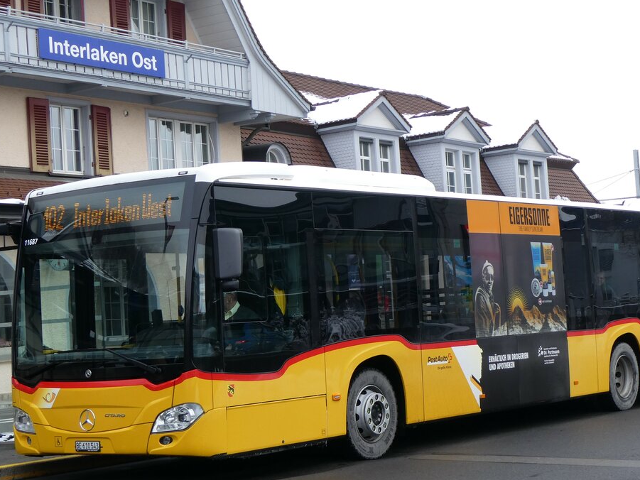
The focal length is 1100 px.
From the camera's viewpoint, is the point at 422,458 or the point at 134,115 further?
the point at 134,115

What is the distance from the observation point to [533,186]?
3998cm

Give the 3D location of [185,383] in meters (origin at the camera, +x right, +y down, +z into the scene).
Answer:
(-1.18, 1.26, 9.76)

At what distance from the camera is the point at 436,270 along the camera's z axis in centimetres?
1275

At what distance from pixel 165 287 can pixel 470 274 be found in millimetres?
4703

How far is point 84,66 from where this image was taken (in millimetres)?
22772

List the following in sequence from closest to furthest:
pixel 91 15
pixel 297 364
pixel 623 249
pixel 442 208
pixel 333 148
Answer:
1. pixel 297 364
2. pixel 442 208
3. pixel 623 249
4. pixel 91 15
5. pixel 333 148

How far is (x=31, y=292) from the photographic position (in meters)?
10.9

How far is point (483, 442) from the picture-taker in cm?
1299

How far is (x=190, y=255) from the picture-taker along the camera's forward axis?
984cm

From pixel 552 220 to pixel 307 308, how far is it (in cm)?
535

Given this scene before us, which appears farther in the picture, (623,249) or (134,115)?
(134,115)

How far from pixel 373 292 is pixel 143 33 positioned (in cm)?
1509

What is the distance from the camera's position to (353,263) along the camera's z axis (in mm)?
11612

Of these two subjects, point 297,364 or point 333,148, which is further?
point 333,148

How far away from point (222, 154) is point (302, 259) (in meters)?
16.0

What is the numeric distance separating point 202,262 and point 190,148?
16706 millimetres

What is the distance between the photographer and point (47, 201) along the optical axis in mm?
11015

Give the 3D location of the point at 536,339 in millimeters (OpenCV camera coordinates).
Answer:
(2801, 1290, 14272)

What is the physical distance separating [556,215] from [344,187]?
454 cm

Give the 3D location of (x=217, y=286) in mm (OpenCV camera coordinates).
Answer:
(-926, 418, 9924)

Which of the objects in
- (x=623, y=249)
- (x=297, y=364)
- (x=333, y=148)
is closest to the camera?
(x=297, y=364)

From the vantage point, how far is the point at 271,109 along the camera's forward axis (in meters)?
26.8
